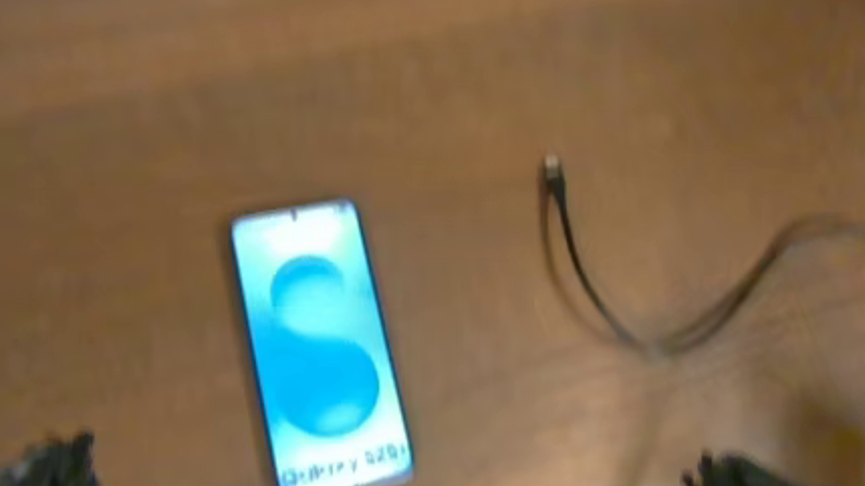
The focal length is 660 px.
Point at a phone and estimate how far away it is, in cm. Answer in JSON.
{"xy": [317, 333], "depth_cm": 36.8}
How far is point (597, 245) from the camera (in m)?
0.426
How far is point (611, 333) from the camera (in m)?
0.412
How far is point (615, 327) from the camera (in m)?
0.413
